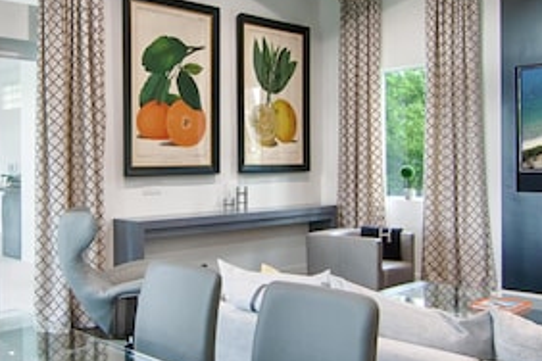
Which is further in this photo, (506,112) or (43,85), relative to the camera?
(506,112)

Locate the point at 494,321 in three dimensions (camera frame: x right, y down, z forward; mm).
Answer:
(788, 509, 2426)

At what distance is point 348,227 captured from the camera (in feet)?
22.2

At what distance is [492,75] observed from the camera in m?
5.94

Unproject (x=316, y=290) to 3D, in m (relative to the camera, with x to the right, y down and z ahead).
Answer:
(0.13, 0.36, 2.06)

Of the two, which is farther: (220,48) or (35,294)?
(220,48)

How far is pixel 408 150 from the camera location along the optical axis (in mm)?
6609

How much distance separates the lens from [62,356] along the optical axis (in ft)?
8.05

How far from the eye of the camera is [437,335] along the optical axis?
8.01 ft

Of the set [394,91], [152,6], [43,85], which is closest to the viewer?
[43,85]

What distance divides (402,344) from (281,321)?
587 millimetres

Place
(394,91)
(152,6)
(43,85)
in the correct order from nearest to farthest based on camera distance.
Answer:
(43,85) < (152,6) < (394,91)

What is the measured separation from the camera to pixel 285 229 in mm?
6666

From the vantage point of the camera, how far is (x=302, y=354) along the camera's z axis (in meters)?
2.03

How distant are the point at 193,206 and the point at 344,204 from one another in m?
1.82

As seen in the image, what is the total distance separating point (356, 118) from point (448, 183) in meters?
1.22

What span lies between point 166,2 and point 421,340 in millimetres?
3931

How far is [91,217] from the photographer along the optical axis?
3.70 metres

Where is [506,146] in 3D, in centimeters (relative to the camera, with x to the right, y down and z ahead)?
(198, -30, 578)

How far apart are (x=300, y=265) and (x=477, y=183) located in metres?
1.97

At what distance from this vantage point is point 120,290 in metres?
3.67

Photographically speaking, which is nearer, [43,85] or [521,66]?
[43,85]

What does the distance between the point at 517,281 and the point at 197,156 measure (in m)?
2.96
